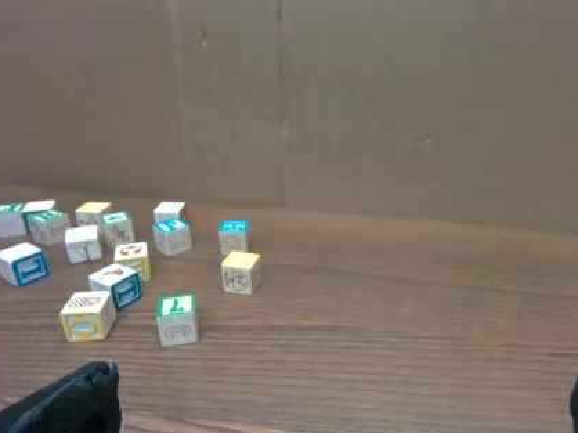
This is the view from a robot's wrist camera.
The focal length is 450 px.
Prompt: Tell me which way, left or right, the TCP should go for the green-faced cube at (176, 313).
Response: Left.

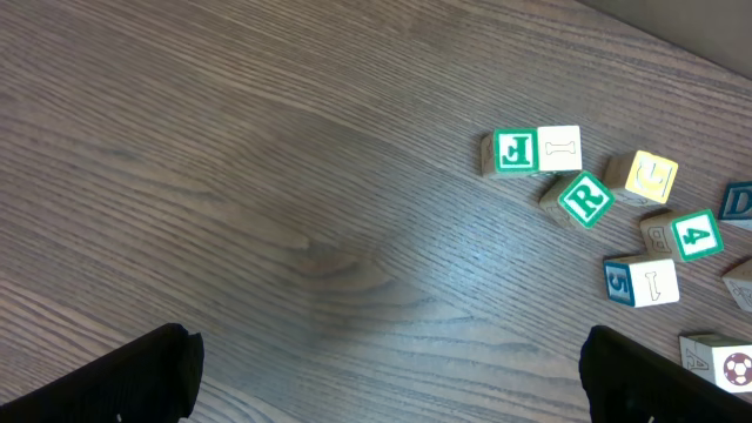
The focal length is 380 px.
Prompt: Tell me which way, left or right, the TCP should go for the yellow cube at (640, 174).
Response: Right.

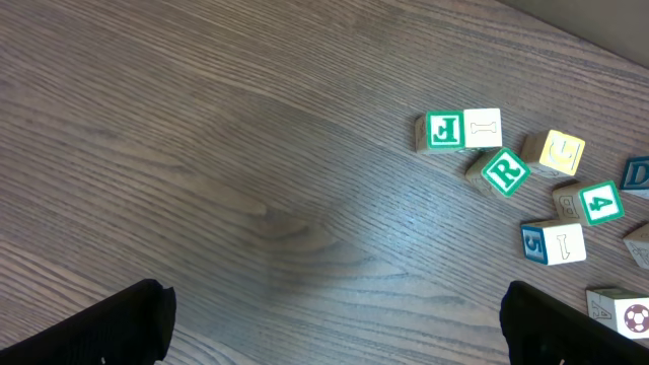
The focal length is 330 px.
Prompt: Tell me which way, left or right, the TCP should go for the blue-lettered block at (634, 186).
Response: Right.

